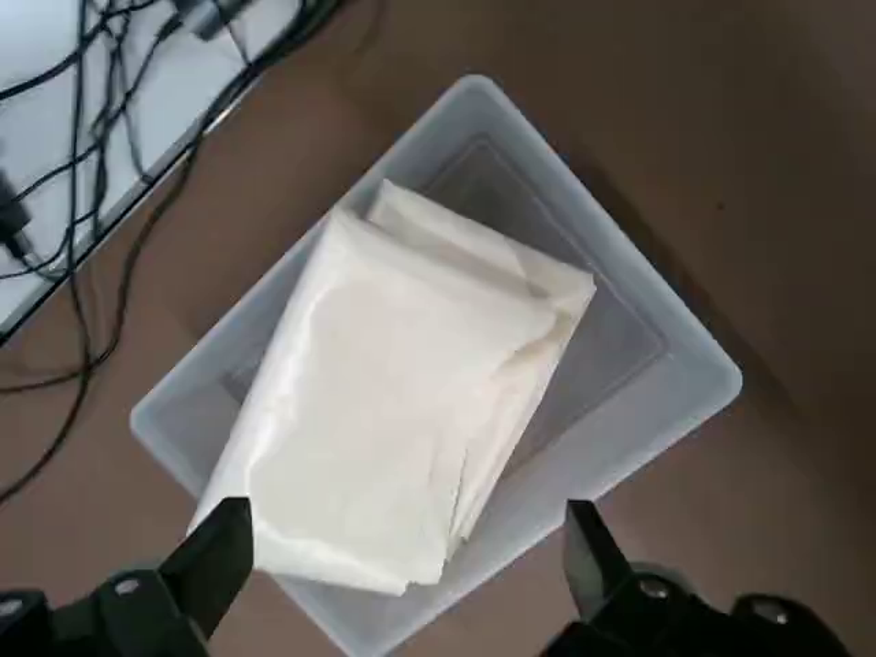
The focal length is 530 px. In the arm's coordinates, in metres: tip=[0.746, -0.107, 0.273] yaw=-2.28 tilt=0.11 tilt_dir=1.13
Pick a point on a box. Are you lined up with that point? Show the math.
Box: at (643, 375)
Going straight down, the gripper lands at: (461, 376)
Error right in the image: about 0.131 m
Error up in the image: about -0.019 m
Image right, in the arm's axes = (cos(yaw), sin(yaw)) = (cos(-2.28), sin(-2.28)) = (-0.651, -0.759)
Image up, in the arm's axes = (-sin(yaw), cos(yaw)) = (0.759, -0.651)
Move = error right * image right + error up * image up = 0.131 * (-0.651, -0.759) + (-0.019) * (0.759, -0.651) = (-0.100, -0.087) m
Goal = tip + move = (0.746, -0.107) + (-0.100, -0.087) = (0.646, -0.194) m
Distance to move = sqrt((-0.100)^2 + (-0.087)^2) = 0.133 m
Lined up (within 0.02 m)? 0.133 >= 0.02, so no
